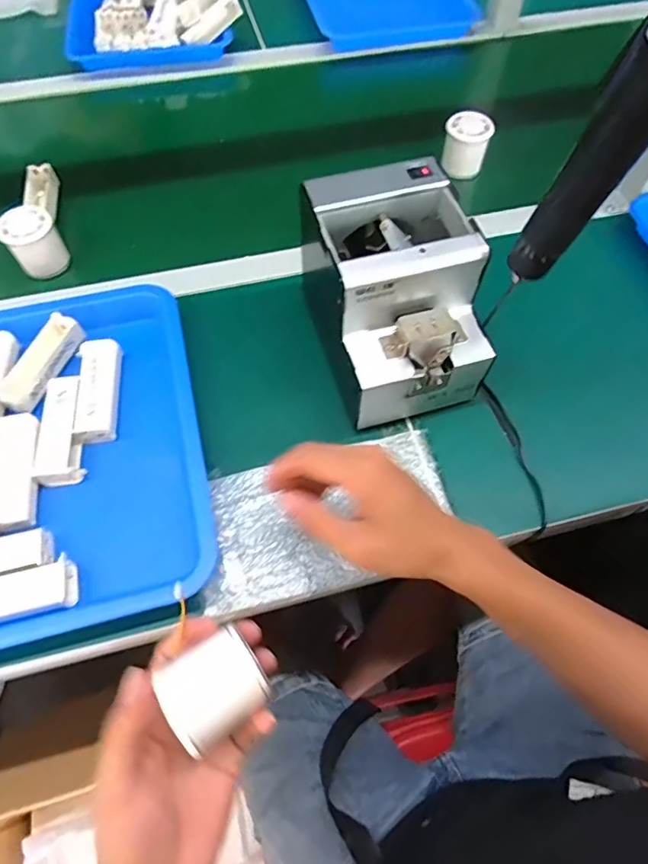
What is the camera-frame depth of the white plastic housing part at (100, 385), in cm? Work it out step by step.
Opposite edges: (100, 339), (94, 443)
True span across the view ≈ 9.9 cm
Apparent span = √((100 - 94)² + (443 - 339)²) = 104 px
Focal length ≈ 510 px
Depth = focal length · true span / apparent span = 510 · 9.9 / 104 = 48.5 cm
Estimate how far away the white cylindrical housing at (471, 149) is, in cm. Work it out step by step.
Opposite edges: (468, 110), (468, 180)
True span across the view ≈ 9.1 cm
Apparent span = 180 - 110 = 70 px
Depth = focal length · true span / apparent span = 510 · 9.1 / 70 = 66.3 cm
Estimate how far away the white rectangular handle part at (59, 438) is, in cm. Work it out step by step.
Opposite edges: (53, 379), (60, 486)
True span across the view ≈ 9.9 cm
Apparent span = √((60 - 53)² + (486 - 379)²) = 107 px
Depth = focal length · true span / apparent span = 510 · 9.9 / 107 = 47.2 cm
